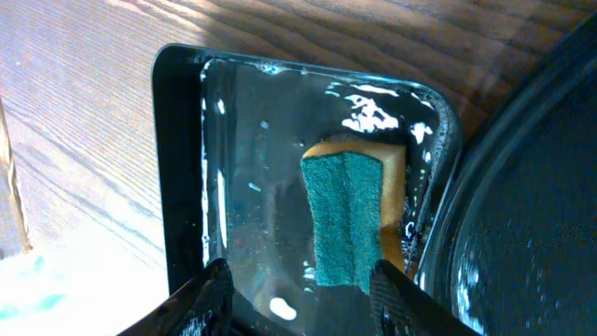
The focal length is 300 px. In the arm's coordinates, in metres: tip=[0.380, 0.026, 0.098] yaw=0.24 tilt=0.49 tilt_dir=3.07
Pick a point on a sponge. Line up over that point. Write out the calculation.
Sponge: at (353, 169)
Where the gripper would land: (363, 194)
Error right in the picture ≈ -0.007 m
Error up in the picture ≈ 0.013 m
Picture right, in the arm's axes = (cos(yaw), sin(yaw)) = (cos(0.24), sin(0.24)) = (0.971, 0.238)
Picture up, in the arm's axes = (-sin(yaw), cos(yaw)) = (-0.238, 0.971)
Move = error right * picture right + error up * picture up = -0.007 * (0.971, 0.238) + 0.013 * (-0.238, 0.971) = (-0.010, 0.011) m
New position = tip + move = (0.380, 0.026) + (-0.010, 0.011) = (0.370, 0.037) m
Distance to move = sqrt((-0.010)^2 + 0.011^2) = 0.015 m
Lined up before moving (within 0.02 m)? 0.015 < 0.02, so yes
